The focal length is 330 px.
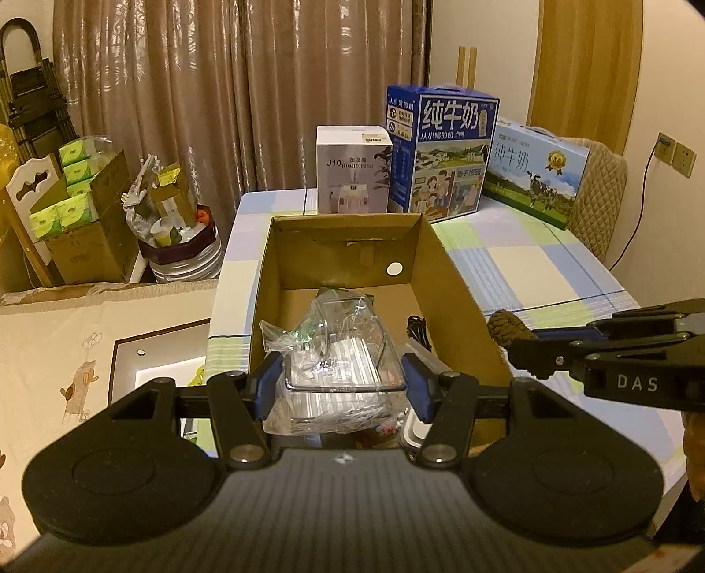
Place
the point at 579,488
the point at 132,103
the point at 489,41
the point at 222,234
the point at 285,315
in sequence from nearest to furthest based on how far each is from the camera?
the point at 579,488, the point at 285,315, the point at 489,41, the point at 132,103, the point at 222,234

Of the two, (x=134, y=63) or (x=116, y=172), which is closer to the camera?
(x=116, y=172)

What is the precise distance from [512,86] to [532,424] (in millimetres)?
1031

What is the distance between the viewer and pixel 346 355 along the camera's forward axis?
0.165 metres

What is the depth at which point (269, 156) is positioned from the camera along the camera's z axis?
4.955 ft

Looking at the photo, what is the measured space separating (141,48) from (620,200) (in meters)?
2.116

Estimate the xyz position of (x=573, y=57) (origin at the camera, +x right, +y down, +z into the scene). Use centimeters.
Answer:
(65.3, -63.2, 59.6)

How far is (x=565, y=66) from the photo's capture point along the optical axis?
24.37 inches

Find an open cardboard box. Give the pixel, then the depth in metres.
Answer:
[445,273], 0.380 metres

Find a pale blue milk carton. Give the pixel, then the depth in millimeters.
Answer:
[536, 170], 669 millimeters

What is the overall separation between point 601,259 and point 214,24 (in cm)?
191.4

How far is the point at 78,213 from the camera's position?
745 mm

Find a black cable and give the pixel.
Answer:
(417, 333)

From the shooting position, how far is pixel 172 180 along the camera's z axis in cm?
96.5

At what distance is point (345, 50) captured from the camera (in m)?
1.251

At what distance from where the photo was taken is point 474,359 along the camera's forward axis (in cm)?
30.8

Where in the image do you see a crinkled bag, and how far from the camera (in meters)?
[339,353], 0.167 meters

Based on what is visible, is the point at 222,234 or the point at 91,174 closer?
the point at 91,174

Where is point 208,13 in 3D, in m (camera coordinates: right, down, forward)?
(-0.608, -1.197, 1.016)

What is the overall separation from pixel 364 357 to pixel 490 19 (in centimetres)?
115.5

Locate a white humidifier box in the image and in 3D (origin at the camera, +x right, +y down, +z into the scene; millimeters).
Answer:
(353,174), at (17, -188, 571)

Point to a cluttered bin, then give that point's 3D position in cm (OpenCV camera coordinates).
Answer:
(176,238), at (-57.4, -13.9, 102.3)

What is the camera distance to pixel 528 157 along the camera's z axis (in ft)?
2.185
